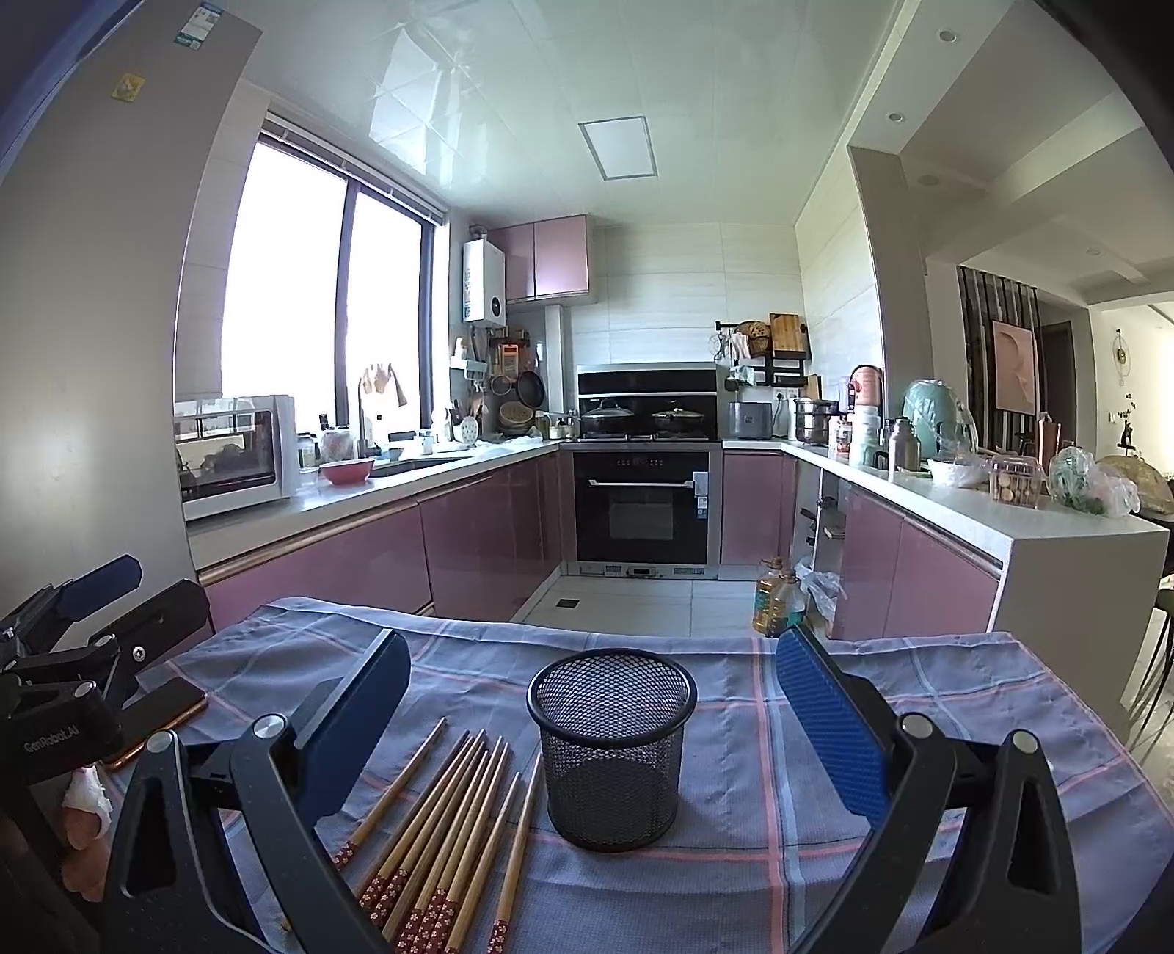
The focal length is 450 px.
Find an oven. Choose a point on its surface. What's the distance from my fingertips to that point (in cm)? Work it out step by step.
Where the fingertips would meet: at (593, 632), depth ~ 12.9 cm
Oven: at (646, 518), depth ~ 246.3 cm
Forward = object depth - fingertip depth = 246.3 - 12.9 = 233.4 cm
Right of the fingertips ~ 30.6 cm
Down from the fingertips ~ 2.0 cm
Total distance = sqrt(forward**2 + right**2 + down**2) = sqrt(233.4**2 + 30.6**2 + 2.0**2) = 235.4 cm
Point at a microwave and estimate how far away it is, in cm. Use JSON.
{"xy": [234, 445], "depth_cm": 72.6}
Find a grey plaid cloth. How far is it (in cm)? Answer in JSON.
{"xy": [756, 853], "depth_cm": 18.4}
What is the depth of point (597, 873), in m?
0.184
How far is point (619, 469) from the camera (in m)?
2.434
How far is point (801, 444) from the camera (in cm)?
200.6
